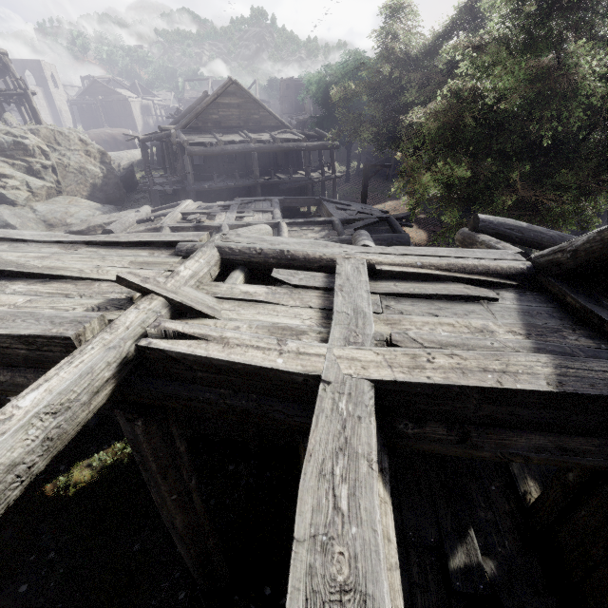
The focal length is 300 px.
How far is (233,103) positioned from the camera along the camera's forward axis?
70.6 feet

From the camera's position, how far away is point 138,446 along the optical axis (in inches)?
126

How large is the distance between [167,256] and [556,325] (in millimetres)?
4813

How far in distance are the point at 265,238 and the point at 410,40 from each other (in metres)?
18.4

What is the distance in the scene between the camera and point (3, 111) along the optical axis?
23.5 meters

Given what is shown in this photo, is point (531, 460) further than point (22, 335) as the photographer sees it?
No

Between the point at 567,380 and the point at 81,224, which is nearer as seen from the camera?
the point at 567,380

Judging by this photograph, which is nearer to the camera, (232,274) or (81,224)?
(232,274)

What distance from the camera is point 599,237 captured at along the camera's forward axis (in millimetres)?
2828

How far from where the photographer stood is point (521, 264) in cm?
385

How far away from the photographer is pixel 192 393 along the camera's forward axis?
267 cm

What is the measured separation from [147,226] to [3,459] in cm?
1166

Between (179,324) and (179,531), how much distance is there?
323 centimetres

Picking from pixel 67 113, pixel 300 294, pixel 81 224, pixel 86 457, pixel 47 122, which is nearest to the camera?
pixel 300 294

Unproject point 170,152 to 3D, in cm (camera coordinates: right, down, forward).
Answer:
(-1150, -1305, 2619)

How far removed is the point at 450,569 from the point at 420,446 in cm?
235

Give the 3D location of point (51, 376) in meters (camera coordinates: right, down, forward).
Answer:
(-1.75, 0.50, 2.11)

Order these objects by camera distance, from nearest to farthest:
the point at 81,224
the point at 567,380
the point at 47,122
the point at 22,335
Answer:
the point at 567,380
the point at 22,335
the point at 81,224
the point at 47,122

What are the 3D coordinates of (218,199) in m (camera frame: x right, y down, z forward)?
(-6.60, -7.99, 23.34)

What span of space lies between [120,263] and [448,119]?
10.7 meters

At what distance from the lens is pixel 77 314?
2873 millimetres

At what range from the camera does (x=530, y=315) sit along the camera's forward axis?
320 cm

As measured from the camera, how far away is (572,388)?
6.76ft
